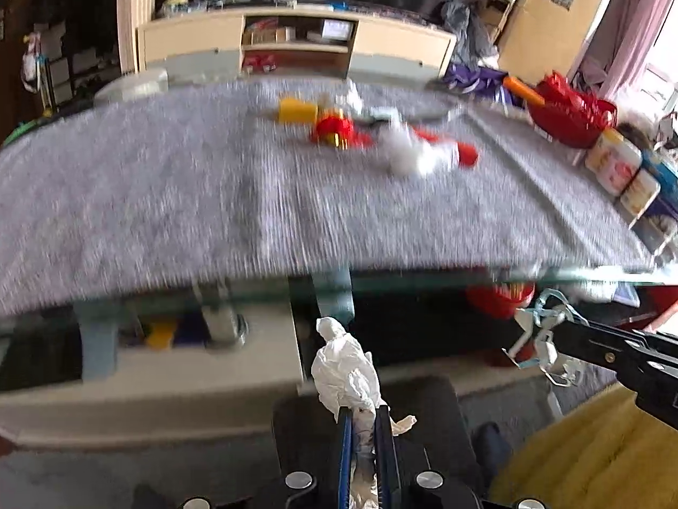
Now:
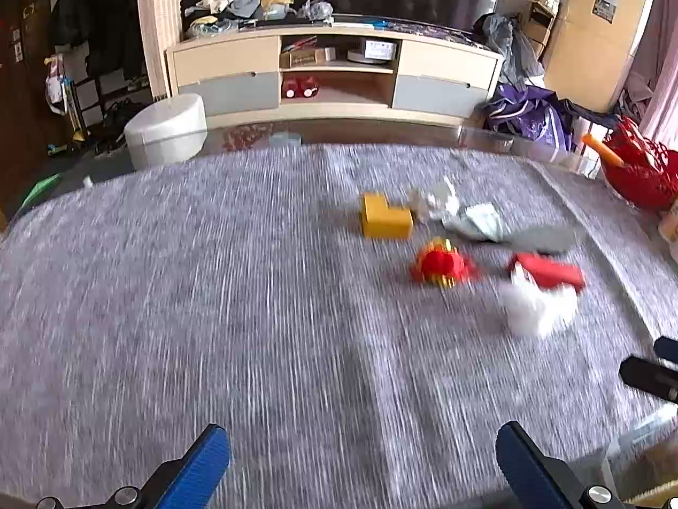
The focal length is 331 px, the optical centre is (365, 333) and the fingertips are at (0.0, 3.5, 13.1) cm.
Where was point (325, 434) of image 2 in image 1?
[215, 222]
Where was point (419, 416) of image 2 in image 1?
[298, 212]
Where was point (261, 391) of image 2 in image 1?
[173, 202]
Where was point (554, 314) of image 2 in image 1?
[434, 158]
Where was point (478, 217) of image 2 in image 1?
[377, 110]
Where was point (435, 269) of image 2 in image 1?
[327, 130]
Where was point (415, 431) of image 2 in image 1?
[292, 220]
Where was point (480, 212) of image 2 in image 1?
[381, 109]
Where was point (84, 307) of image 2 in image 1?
[51, 183]
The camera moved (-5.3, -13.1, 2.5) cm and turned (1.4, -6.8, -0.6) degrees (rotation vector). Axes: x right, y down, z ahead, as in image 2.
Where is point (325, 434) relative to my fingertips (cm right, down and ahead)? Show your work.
Match in image 1: (215, 222)
Lens distortion: too large to triangulate
Depth by eye ~ 18.5 cm
Right of the camera ~ -2.3 cm
Down from the camera ~ 5.9 cm
Offset = (right, down, depth) - fingertips = (-2.3, 5.9, 18.5) - (0.0, 3.5, 13.1) = (-2.3, 2.4, 5.4) cm
Between the fingers? no
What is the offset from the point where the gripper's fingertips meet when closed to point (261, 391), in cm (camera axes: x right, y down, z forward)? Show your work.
Match in image 1: (173, 202)
Lens distortion: too large to triangulate
Depth by eye ~ 19.5 cm
Right of the camera ~ -6.5 cm
Down from the camera ~ 3.6 cm
Offset = (right, down, depth) - fingertips = (-6.5, 3.6, 19.5) - (0.0, 3.5, 13.1) = (-6.5, 0.1, 6.4) cm
Between the fingers? no
